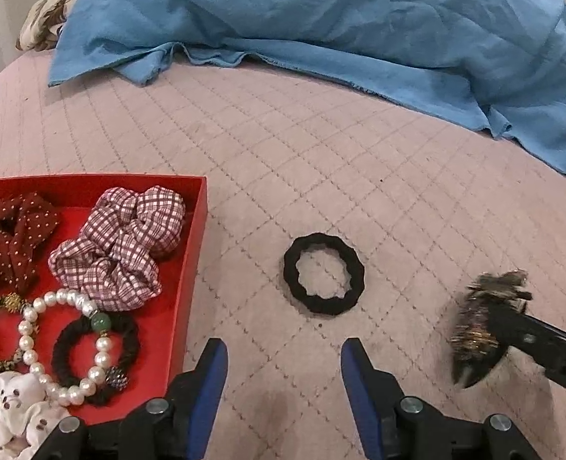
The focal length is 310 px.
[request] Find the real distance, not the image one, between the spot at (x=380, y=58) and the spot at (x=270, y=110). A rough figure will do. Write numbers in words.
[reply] twenty-two centimetres
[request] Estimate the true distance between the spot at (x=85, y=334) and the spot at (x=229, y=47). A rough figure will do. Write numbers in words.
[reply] forty-three centimetres
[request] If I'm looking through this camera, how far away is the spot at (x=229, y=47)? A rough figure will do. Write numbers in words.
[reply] forty-one centimetres
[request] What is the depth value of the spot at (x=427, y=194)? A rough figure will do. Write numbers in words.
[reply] twenty-seven centimetres
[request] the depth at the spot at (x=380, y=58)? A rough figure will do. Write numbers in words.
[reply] forty centimetres
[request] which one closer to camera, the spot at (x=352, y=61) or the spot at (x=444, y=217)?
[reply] the spot at (x=444, y=217)
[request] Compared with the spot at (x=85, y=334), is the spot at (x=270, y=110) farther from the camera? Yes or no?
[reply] yes
